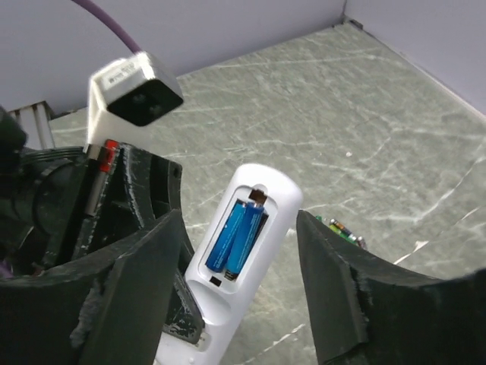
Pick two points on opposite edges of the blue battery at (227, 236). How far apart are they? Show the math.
Actual span ≈ 4.4 cm
Edge pixels: (212, 270), (243, 202)
Span in pixels = √((243 − 212)² + (270 − 202)²) = 75 px
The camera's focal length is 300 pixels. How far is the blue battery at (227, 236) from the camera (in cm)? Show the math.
Depth = focal length × actual span / span in pixels = 300 × 4.4 / 75 = 17.6 cm
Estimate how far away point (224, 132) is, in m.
0.532
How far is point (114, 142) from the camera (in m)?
0.191
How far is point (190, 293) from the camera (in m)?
0.179
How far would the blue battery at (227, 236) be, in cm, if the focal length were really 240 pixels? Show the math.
Depth = focal length × actual span / span in pixels = 240 × 4.4 / 75 = 14.1 cm
